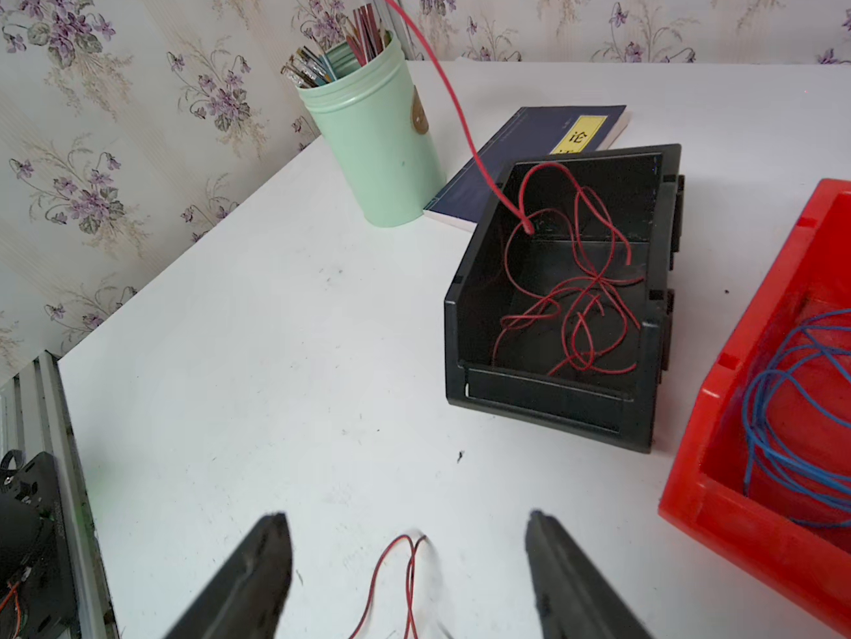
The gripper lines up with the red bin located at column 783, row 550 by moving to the right.
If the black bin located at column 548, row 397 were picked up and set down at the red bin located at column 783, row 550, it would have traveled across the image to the right.
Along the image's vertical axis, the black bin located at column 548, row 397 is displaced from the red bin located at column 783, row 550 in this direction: up.
